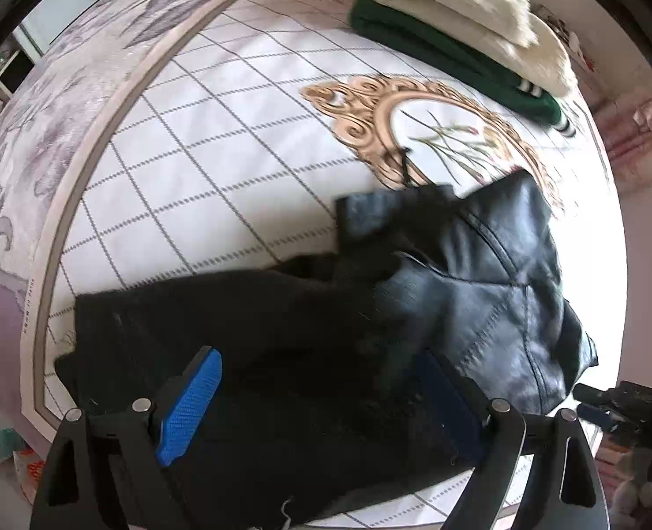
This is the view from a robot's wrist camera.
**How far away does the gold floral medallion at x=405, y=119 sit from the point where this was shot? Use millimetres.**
238 mm

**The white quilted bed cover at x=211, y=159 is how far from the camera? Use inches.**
8.0 in

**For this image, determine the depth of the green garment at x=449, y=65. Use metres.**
0.263 m

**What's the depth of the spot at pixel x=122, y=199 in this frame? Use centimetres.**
18.7 cm

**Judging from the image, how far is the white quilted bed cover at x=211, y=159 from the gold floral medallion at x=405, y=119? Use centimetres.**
18.9 cm

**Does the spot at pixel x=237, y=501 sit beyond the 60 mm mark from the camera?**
yes

